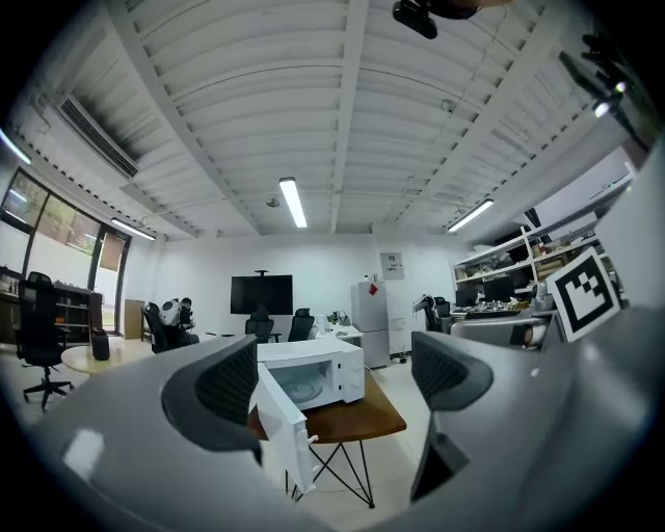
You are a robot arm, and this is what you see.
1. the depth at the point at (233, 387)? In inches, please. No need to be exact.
~2 in.
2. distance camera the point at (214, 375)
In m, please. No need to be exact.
~0.04 m.
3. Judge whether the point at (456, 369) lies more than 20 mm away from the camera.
Yes.
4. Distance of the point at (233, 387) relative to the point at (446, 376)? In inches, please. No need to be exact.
~4 in.
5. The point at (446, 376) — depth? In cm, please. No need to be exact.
~5 cm.
